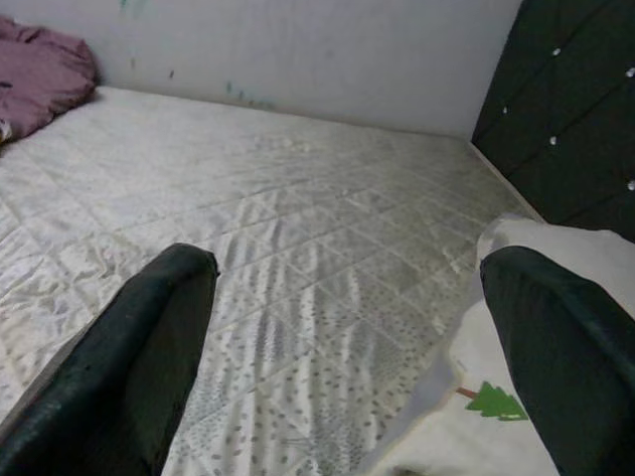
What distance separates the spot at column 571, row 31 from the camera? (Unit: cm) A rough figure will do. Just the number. 93
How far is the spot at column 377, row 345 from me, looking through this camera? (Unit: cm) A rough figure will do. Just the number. 56
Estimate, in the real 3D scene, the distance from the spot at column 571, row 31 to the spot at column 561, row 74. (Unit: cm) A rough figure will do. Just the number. 9
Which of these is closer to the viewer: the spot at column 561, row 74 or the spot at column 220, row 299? spot at column 220, row 299
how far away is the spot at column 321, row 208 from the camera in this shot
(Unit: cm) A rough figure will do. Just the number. 85
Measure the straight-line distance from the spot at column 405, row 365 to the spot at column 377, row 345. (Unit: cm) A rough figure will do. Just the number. 4
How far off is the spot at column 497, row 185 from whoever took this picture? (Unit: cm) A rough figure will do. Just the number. 108
